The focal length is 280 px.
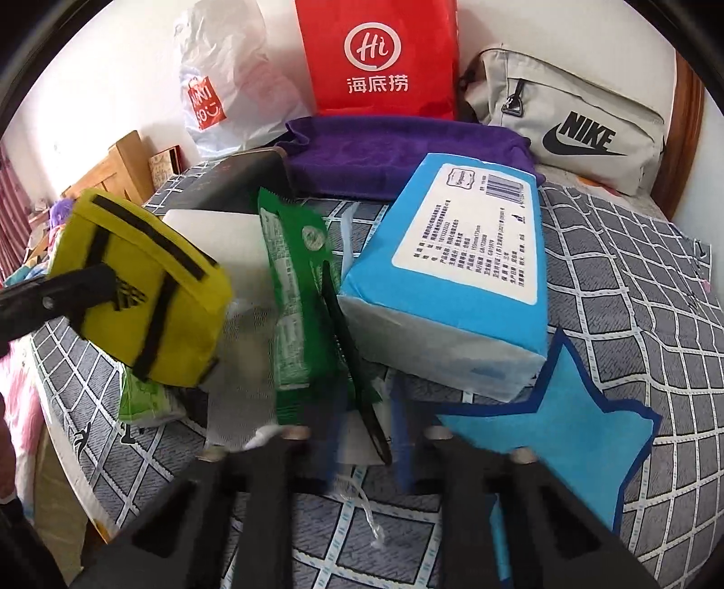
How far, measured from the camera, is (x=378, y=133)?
363 mm

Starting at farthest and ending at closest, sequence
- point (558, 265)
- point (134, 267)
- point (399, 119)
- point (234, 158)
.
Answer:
1. point (399, 119)
2. point (234, 158)
3. point (558, 265)
4. point (134, 267)

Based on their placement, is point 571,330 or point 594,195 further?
point 594,195

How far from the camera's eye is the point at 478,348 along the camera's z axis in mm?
101

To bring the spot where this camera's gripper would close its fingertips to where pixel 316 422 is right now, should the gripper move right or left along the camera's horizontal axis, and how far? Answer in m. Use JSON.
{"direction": "left", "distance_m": 0.018}

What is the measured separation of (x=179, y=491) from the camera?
0.049 metres

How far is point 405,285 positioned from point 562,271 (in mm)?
156

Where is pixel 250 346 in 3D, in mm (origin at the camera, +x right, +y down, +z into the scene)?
(-66, 21, 145)

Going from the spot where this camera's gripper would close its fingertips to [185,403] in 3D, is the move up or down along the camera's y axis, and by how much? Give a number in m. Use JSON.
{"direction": "down", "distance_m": 0.022}

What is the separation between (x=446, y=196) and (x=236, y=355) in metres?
0.150

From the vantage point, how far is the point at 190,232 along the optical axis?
0.422 ft

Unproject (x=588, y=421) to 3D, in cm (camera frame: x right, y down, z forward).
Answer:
(12.1, 6.2, 10.7)

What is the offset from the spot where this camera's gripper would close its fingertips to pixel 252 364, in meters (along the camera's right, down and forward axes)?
(-0.065, -0.006, 0.014)

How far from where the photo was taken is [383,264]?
118mm

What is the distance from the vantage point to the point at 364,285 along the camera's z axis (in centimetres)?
11.3

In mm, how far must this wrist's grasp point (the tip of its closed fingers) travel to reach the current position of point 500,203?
122

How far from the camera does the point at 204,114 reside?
0.326 meters

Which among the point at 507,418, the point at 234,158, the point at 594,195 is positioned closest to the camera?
the point at 507,418

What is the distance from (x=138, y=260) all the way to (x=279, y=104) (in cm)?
41.0

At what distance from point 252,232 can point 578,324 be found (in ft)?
0.686

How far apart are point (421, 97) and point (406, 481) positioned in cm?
44.1

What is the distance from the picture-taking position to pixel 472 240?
0.398ft

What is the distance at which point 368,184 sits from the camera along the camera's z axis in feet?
0.770

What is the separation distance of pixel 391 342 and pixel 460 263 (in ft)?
0.152

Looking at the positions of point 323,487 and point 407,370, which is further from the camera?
point 407,370

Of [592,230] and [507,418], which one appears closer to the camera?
[507,418]

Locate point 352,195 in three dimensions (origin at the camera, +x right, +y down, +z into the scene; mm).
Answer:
(-15, -107, 249)
